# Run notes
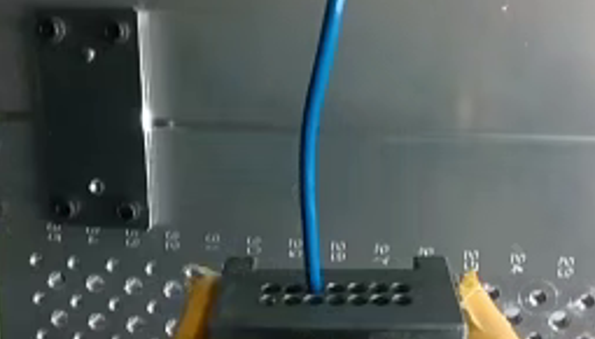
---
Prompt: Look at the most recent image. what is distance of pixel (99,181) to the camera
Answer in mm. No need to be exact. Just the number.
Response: 334

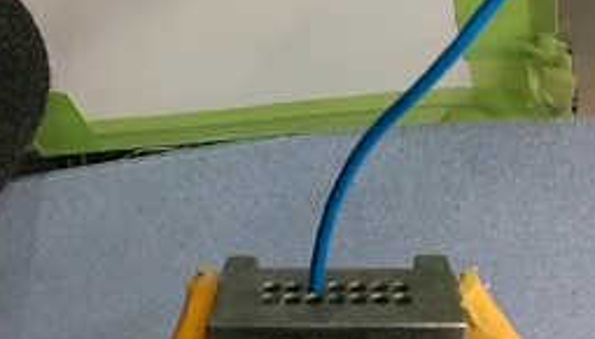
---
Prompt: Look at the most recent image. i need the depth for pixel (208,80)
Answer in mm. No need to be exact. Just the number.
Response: 403

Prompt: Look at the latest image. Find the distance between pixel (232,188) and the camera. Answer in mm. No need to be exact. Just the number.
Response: 450

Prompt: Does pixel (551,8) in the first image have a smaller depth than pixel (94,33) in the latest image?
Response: Yes

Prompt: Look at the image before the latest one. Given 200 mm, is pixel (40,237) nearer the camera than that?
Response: No

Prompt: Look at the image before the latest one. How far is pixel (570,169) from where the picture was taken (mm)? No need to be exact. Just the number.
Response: 292

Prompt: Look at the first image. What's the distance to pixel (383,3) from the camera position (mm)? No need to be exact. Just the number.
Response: 293

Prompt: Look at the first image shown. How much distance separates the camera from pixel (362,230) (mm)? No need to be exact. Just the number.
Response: 316

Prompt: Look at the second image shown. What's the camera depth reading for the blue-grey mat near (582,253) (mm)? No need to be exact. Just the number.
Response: 437

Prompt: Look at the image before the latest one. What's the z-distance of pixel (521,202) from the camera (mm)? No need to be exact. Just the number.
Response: 299

